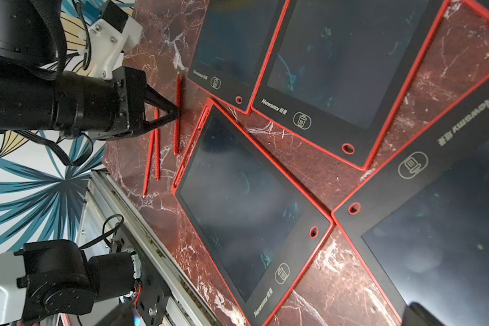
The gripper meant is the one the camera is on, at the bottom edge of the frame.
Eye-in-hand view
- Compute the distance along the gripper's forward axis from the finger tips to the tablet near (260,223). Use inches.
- around 6.3 inches
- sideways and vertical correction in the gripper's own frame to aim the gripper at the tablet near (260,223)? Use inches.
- left 0.3 inches, down 3.5 inches
